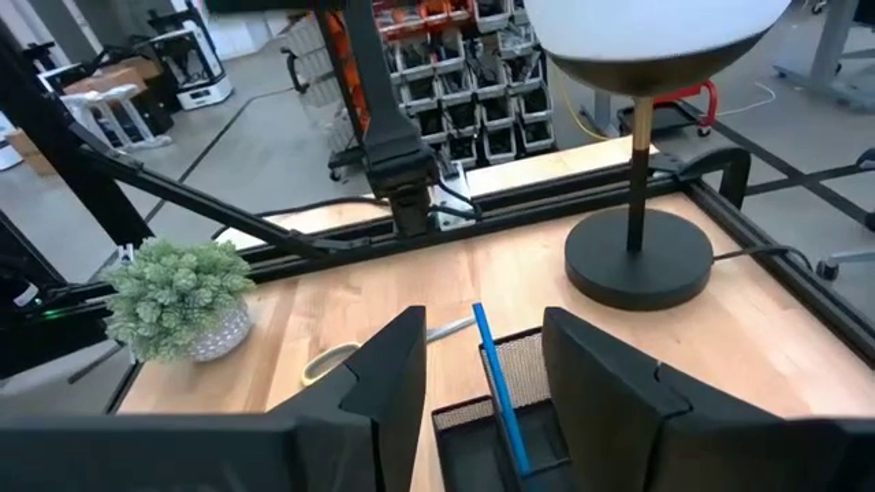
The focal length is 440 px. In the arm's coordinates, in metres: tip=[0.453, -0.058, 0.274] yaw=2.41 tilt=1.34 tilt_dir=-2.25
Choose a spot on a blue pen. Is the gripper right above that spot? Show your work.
Blue pen: pixel (503, 388)
Spot straight below the gripper: below the picture
Error right in the picture: about -0.006 m
Error up in the picture: about 0.125 m
Picture right, in the arm's axes = (cos(yaw), sin(yaw)) = (cos(2.41), sin(2.41)) = (-0.744, 0.668)
Picture up, in the arm's axes = (-sin(yaw), cos(yaw)) = (-0.668, -0.744)
Move = error right * picture right + error up * picture up = -0.006 * (-0.744, 0.668) + 0.125 * (-0.668, -0.744) = (-0.079, -0.097) m
Goal = tip + move = (0.453, -0.058) + (-0.079, -0.097) = (0.374, -0.155) m
Length of the move = sqrt((-0.079)^2 + (-0.097)^2) = 0.125 m
Lined up (within 0.02 m)? 0.125 >= 0.02, so no
